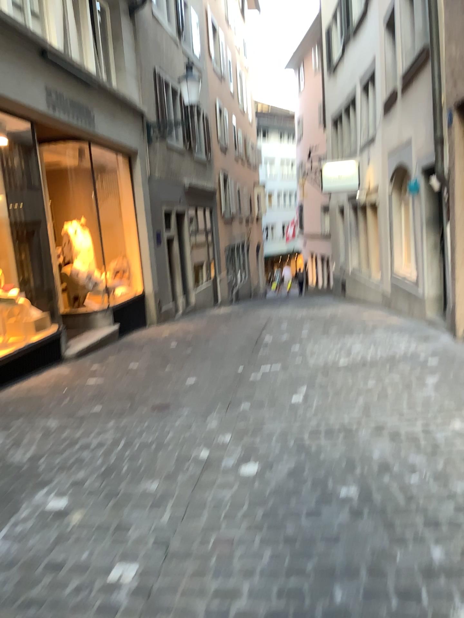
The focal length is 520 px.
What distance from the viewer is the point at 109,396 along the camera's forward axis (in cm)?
478

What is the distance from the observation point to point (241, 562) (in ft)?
7.29

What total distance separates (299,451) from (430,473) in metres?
0.83

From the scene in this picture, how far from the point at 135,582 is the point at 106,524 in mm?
516

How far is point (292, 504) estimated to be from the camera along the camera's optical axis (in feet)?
8.84

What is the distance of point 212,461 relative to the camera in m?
3.34

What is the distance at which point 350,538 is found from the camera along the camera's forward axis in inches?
92.0

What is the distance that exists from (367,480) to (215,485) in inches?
34.1

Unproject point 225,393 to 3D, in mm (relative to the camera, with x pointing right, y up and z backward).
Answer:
(-58, -854, -4812)

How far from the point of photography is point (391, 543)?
2270 millimetres

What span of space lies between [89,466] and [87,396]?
1553 millimetres

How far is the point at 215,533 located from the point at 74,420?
210 centimetres

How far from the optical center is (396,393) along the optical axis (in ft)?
14.7

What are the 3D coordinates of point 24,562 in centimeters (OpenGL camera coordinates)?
(-91, -115, -228)

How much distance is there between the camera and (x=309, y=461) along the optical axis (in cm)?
322

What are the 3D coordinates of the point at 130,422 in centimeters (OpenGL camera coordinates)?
(-80, -96, -410)

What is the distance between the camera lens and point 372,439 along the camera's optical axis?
349 centimetres
